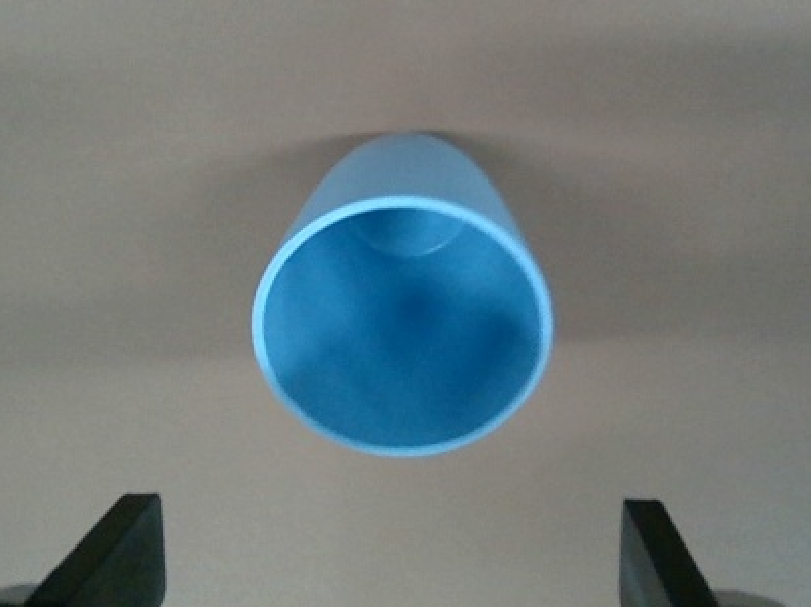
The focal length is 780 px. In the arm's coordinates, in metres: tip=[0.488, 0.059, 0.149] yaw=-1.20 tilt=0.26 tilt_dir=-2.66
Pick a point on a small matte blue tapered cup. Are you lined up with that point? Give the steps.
Small matte blue tapered cup: at (402, 313)
Where the gripper would land: (406, 249)
Gap right in the picture ≈ -0.002 m
Gap up in the picture ≈ -0.010 m
Picture right, in the arm's axes = (cos(yaw), sin(yaw)) = (cos(-1.20), sin(-1.20)) = (0.362, -0.932)
Picture up, in the arm's axes = (-sin(yaw), cos(yaw)) = (0.932, 0.362)
Move = gap right · picture right + gap up · picture up = -0.002 · (0.362, -0.932) + (-0.010) · (0.932, 0.362) = (-0.010, -0.002) m
Goal = tip + move = (0.488, 0.059) + (-0.010, -0.002) = (0.478, 0.057) m
Distance to move = √((-0.010)² + (-0.002)²) = 0.010 m
Lined up (within 0.02 m)? 0.010 < 0.02, so yes
